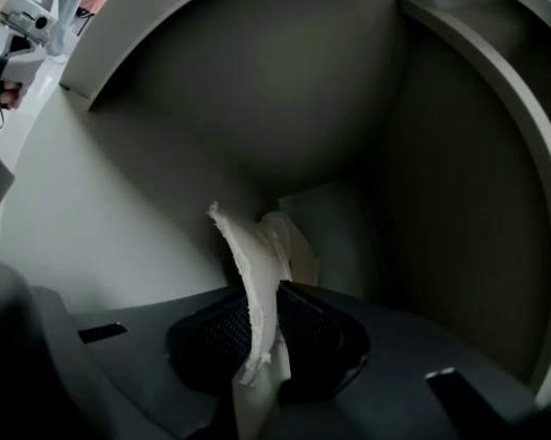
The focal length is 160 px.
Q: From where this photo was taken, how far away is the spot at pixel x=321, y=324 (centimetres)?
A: about 6.9 cm
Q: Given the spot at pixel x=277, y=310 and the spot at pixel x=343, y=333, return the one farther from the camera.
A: the spot at pixel x=277, y=310
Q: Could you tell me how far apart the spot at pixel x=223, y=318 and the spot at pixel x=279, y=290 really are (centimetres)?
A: about 4.5 cm
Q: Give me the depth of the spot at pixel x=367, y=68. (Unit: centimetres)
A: about 8.4 cm
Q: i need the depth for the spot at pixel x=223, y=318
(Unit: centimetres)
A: about 7.0 cm
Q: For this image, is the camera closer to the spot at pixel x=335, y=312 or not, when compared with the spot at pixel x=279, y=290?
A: yes
